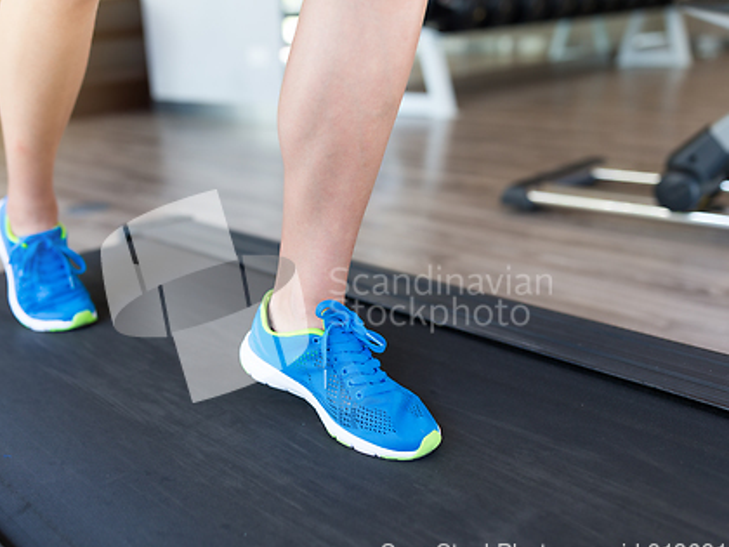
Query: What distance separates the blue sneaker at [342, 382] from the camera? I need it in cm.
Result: 104.7
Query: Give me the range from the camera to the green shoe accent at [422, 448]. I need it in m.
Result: 1.009
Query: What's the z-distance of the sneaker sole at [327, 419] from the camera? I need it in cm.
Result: 105.4
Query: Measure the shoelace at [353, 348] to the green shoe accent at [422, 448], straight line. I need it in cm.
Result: 12.1
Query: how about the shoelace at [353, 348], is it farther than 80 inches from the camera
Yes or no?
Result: No.
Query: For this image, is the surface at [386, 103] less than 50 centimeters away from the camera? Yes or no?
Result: No.
